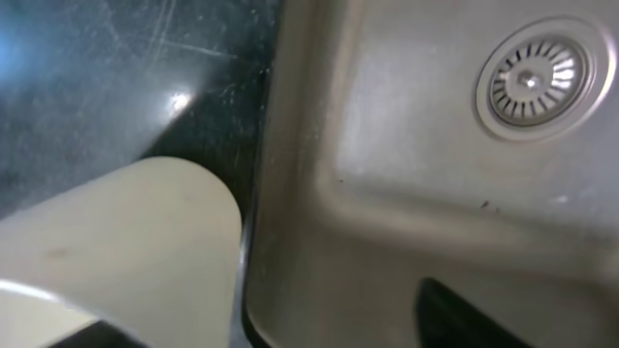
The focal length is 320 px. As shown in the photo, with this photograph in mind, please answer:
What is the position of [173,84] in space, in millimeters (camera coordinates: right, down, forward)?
(-49, -33, 114)

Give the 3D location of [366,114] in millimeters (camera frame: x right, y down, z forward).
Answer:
(23, -25, 125)

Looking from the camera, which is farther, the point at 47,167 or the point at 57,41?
the point at 47,167

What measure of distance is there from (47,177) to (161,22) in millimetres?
88

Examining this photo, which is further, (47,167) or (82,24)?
(47,167)

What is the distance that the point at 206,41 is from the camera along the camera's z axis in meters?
0.107

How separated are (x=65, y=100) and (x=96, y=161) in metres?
0.026

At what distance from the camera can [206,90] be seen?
11.4 centimetres

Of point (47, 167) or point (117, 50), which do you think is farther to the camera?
point (47, 167)

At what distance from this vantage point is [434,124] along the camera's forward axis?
12.6 cm

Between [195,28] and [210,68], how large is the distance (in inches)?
0.52

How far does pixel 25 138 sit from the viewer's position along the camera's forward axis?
0.129 metres

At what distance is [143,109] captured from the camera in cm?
11.9

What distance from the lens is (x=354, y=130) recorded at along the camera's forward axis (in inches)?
5.07

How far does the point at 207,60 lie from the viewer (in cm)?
10.9

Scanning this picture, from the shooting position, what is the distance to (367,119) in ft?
0.415

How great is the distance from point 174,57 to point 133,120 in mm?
30
